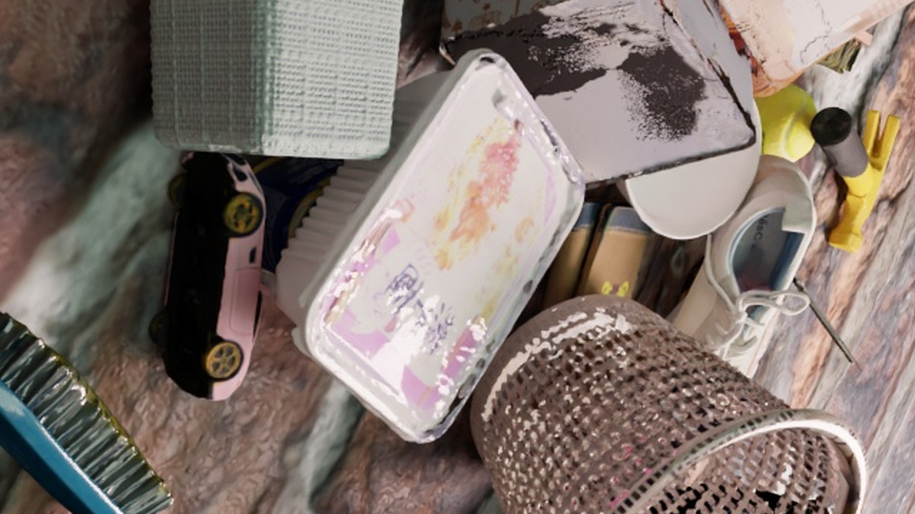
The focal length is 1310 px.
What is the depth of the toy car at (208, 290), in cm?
63.4
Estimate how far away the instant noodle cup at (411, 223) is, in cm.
66.4
